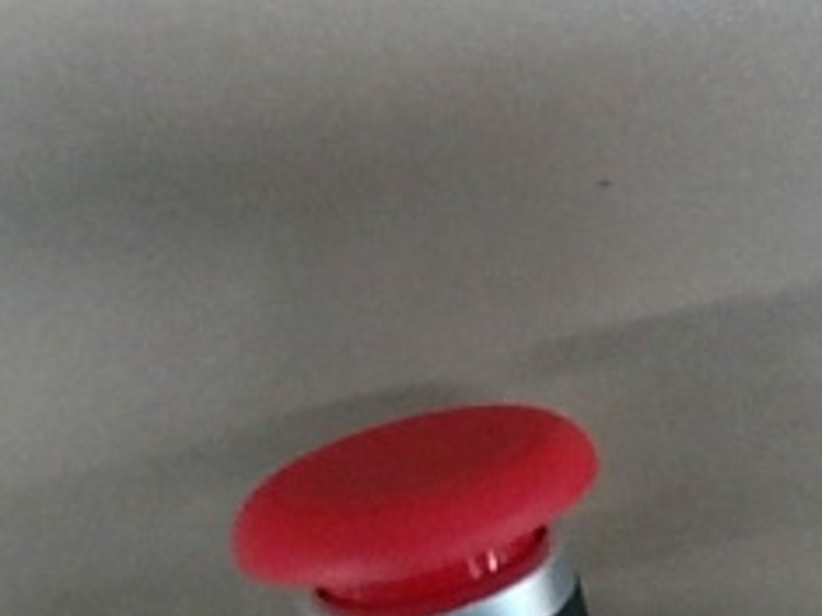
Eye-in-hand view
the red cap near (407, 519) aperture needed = 3.9 cm
